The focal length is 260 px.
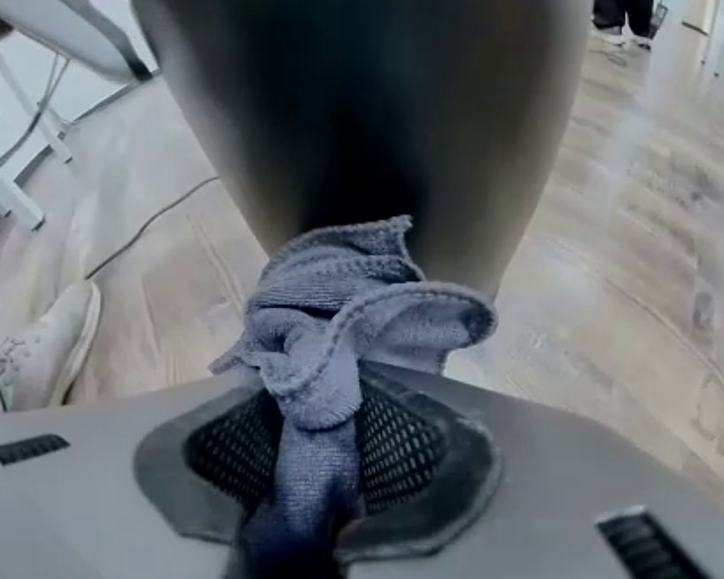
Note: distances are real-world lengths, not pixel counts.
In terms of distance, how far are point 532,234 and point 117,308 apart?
1.748 ft

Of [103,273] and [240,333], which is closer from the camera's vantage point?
[240,333]

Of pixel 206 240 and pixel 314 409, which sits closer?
pixel 314 409

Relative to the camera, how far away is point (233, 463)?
71mm

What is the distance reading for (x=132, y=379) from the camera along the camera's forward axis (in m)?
0.239

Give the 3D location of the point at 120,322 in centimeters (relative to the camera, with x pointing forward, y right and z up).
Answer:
(27.5, -31.5, -6.1)

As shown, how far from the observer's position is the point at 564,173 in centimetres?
30.4

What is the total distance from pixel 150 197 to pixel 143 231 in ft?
0.354

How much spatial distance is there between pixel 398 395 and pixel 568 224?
306 millimetres

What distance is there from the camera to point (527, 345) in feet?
0.705

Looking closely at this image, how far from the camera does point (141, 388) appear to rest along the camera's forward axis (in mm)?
233

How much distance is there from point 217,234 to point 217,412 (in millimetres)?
332

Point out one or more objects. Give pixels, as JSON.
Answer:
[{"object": "black round plastic trash bin", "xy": [379, 50]}, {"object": "bunched blue-grey woven cloth", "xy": [353, 312]}]

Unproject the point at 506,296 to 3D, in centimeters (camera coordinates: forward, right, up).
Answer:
(23.8, 13.3, -1.0)

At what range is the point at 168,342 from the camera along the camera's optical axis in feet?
0.849

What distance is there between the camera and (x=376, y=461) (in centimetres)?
9.1

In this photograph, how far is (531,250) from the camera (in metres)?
0.257

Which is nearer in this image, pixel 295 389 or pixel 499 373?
pixel 295 389
